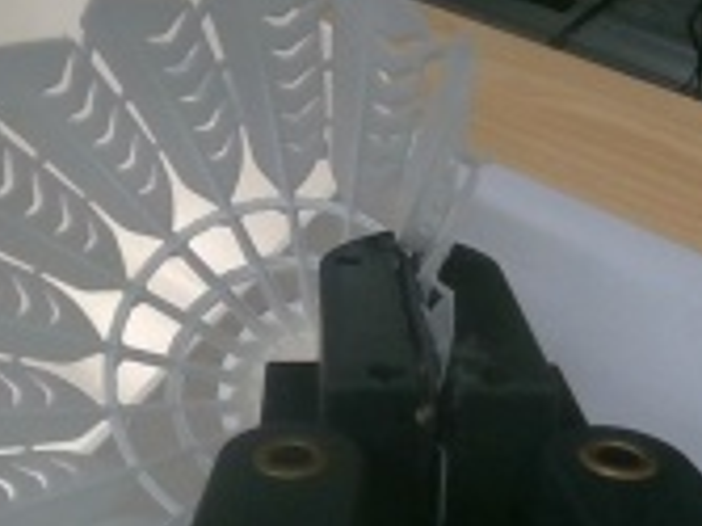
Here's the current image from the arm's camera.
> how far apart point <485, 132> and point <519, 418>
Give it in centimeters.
approximately 38.4 cm
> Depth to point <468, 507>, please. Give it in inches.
approximately 3.1 in
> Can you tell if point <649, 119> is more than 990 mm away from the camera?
no
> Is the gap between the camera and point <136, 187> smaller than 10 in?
yes
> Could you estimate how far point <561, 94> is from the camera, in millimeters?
approximately 457 mm
